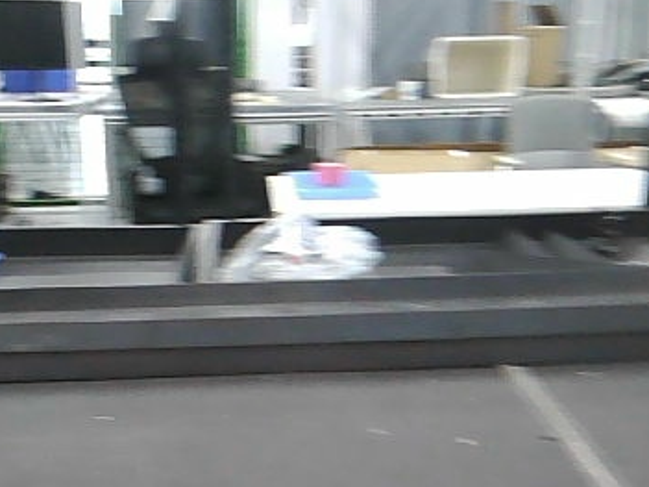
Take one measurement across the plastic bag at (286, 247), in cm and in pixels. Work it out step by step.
True span ≈ 28.0 cm
Endpoints: (235, 249), (375, 245)
Span in pixels = √((375 − 235)² + (249 − 245)²) = 140 px
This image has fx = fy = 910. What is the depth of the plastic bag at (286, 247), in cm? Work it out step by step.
Distance from the camera = focal length × true span / span in pixels = 910 × 28.0 / 140 = 182.0 cm
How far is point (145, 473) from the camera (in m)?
0.878
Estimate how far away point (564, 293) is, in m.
1.343
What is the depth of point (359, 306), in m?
1.263
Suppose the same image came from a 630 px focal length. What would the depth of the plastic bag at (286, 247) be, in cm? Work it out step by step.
Distance from the camera = focal length × true span / span in pixels = 630 × 28.0 / 140 = 126.0 cm
